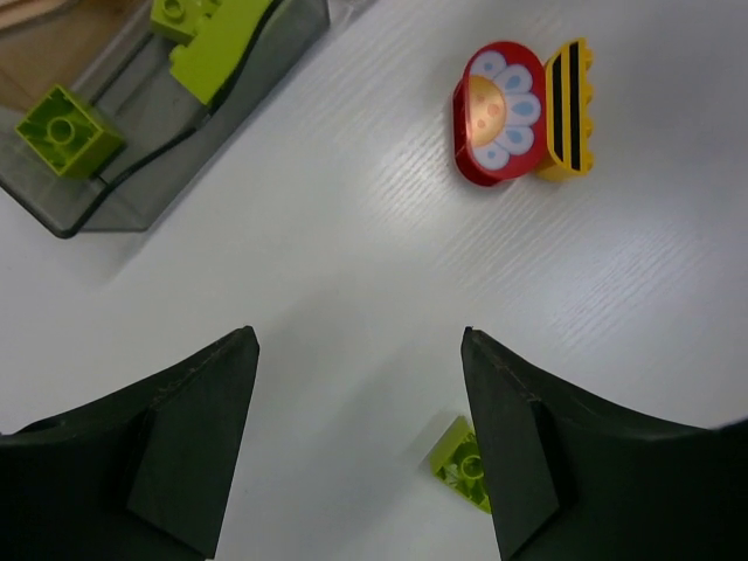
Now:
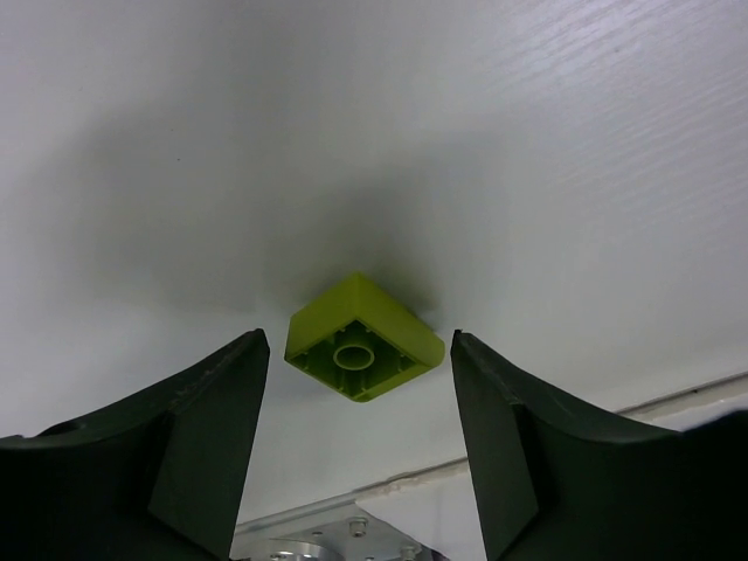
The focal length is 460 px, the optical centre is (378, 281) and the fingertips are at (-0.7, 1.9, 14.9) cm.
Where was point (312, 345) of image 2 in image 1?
[448, 459]
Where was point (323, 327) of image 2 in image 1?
[455, 444]
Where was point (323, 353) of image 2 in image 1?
[457, 470]
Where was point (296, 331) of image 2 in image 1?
[439, 451]
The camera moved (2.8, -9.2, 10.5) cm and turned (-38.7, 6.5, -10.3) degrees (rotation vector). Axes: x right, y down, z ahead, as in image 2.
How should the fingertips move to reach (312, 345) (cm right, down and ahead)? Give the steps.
In image 1: (448, 459)
Lens distortion: small
With the camera's turn undone = (448, 459) rotated by (38.7, -6.5, 10.3) degrees = (389, 141)
Disparity in y = 141 - 345 = -204 px
Pixels from centre = 141 - 281 = -140 px
Depth = (focal length * move down - pixels from centre * move ahead) / disparity = (460 * (-9.2) - (-140) * 10.5) / (-204) = (-4232 - (-1470)) / (-204) = -2762 / (-204) = 13.5 cm
Right of the camera = (x - centre x) * depth / focal length = (312 - 378) * 13.5 / 460 = -1.9 cm
Down from the camera = (y - centre y) * depth / focal length = (345 - 281) * 13.5 / 460 = 1.9 cm
Offset = (right, down, depth) - fingertips = (-1.9, 1.9, 13.5) - (-0.7, 1.9, 14.9) = (-1.2, 0.0, -1.4) cm
Between the fingers? maybe
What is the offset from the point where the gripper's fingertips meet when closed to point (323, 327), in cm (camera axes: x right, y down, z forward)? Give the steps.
In image 1: (455, 444)
Lens distortion: small
With the camera's turn undone = (455, 444) rotated by (38.7, -6.5, 10.3) degrees = (399, 129)
Disparity in y = 129 - 327 = -198 px
Pixels from centre = 129 - 281 = -152 px
Depth = (focal length * move down - pixels from centre * move ahead) / disparity = (460 * (-9.2) - (-152) * 10.5) / (-198) = (-4232 - (-1596)) / (-198) = -2636 / (-198) = 13.3 cm
Right of the camera = (x - centre x) * depth / focal length = (323 - 378) * 13.3 / 460 = -1.6 cm
Down from the camera = (y - centre y) * depth / focal length = (327 - 281) * 13.3 / 460 = 1.3 cm
Offset = (right, down, depth) - fingertips = (-1.6, 1.3, 13.3) - (-0.7, 1.9, 14.9) = (-0.9, -0.6, -1.6) cm
Between the fingers? maybe
